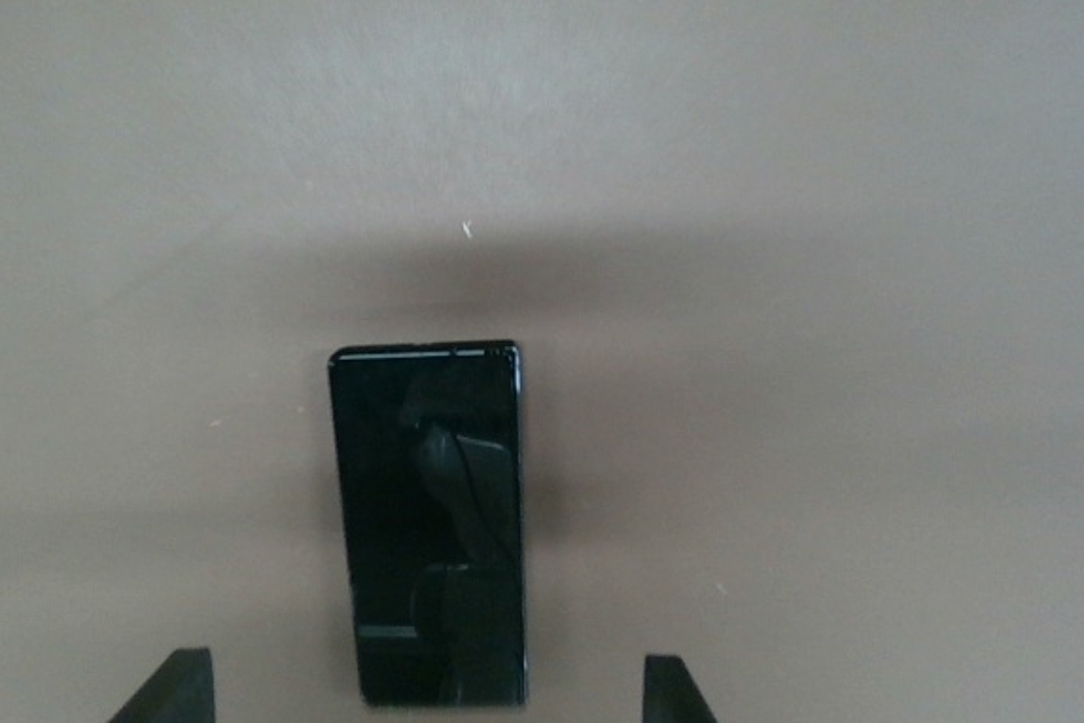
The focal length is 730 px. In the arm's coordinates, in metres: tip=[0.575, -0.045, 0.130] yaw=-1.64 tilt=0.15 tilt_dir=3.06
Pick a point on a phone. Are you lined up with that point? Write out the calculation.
Phone: pixel (426, 415)
Going straight down, the gripper lands at: (451, 483)
Gap right in the picture ≈ -0.009 m
Gap up in the picture ≈ 0.026 m
Picture right, in the arm's axes = (cos(yaw), sin(yaw)) = (cos(-1.64), sin(-1.64)) = (-0.069, -0.998)
Picture up, in the arm's axes = (-sin(yaw), cos(yaw)) = (0.998, -0.069)
Move = gap right × picture right + gap up × picture up = -0.009 × (-0.069, -0.998) + 0.026 × (0.998, -0.069) = (0.027, 0.007) m
Goal = tip + move = (0.575, -0.045) + (0.027, 0.007) = (0.602, -0.038) m
Length of the move = √(0.027² + 0.007²) = 0.028 m
Lined up (within 0.02 m)? 0.028 ≥ 0.02, so no
